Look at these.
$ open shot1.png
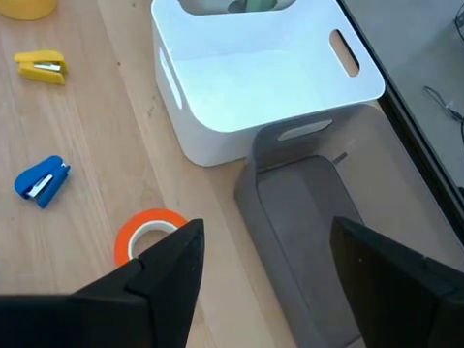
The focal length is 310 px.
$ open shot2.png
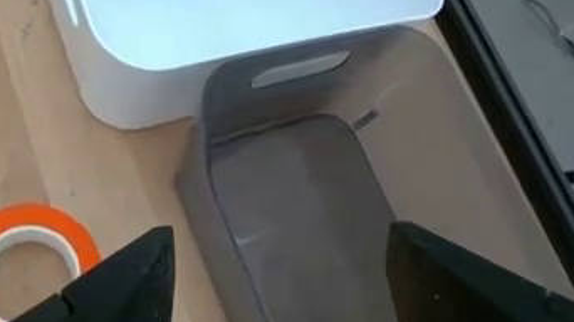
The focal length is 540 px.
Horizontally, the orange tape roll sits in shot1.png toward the left.
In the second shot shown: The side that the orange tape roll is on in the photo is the left.
